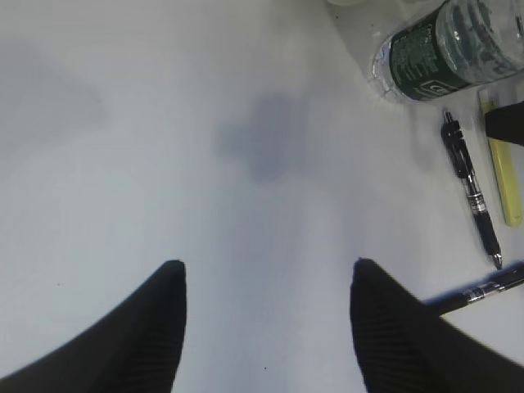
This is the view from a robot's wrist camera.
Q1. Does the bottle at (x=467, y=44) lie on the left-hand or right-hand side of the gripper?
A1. right

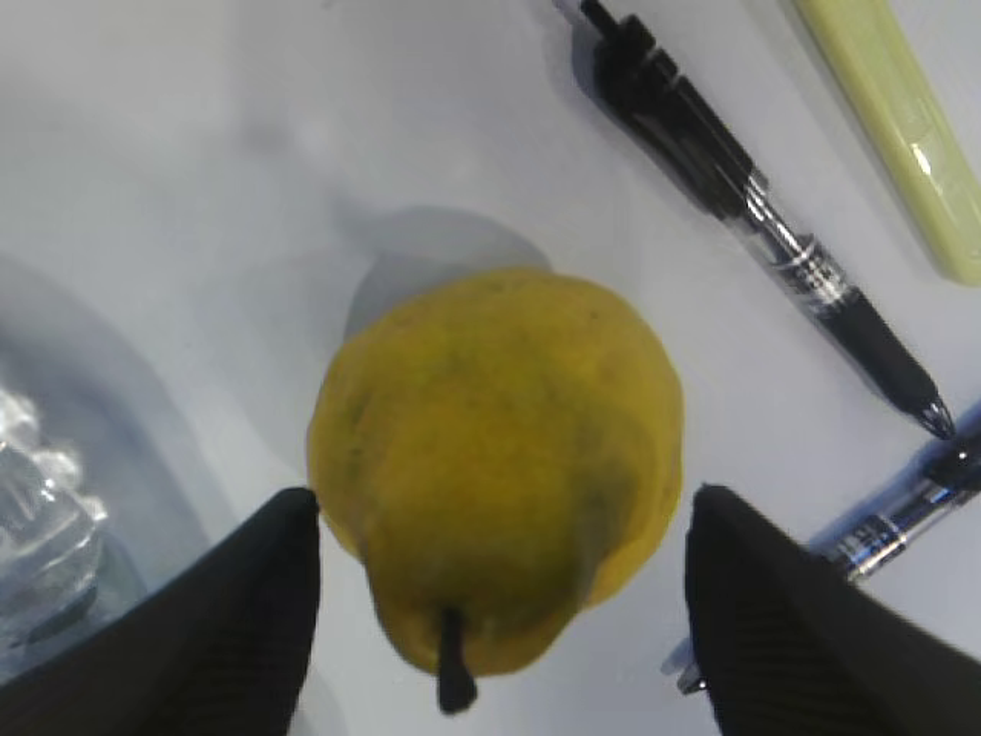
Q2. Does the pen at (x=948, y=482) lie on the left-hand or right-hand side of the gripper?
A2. right

